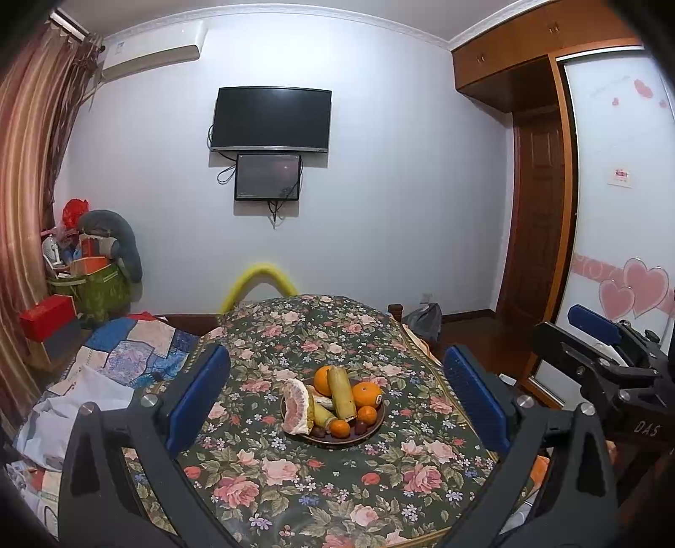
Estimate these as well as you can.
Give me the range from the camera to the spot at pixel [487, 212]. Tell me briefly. The spot at pixel [487, 212] is at a depth of 198.3cm.
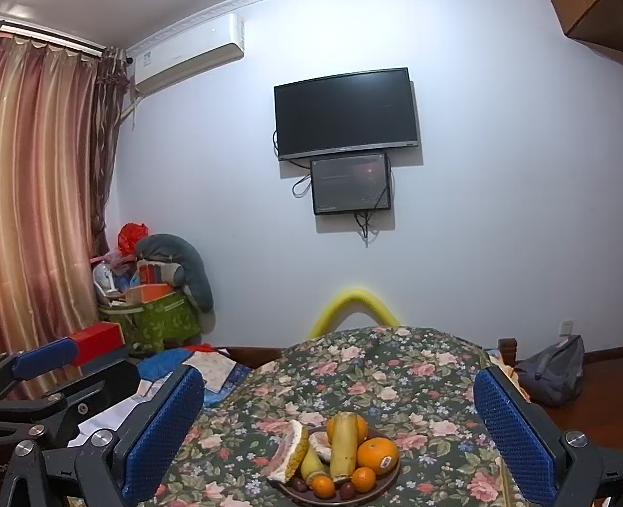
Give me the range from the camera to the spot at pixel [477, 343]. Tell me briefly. The spot at pixel [477, 343] is at a depth of 156.5cm.
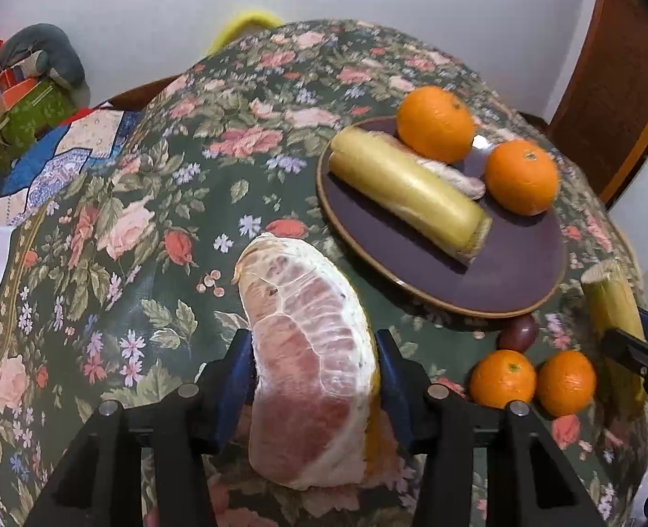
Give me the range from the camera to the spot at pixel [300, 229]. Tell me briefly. The spot at pixel [300, 229] is at a depth of 16.5cm.
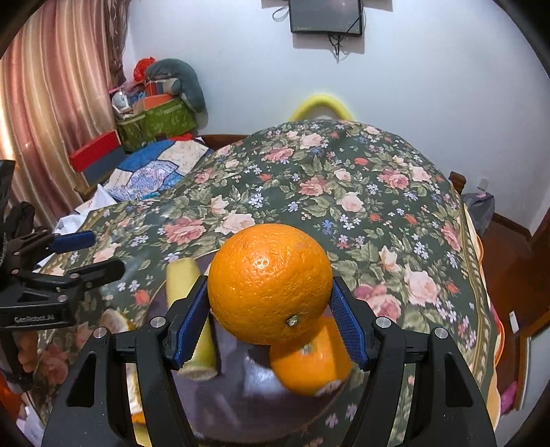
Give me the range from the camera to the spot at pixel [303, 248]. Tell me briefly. The spot at pixel [303, 248] is at a depth of 10.1cm.
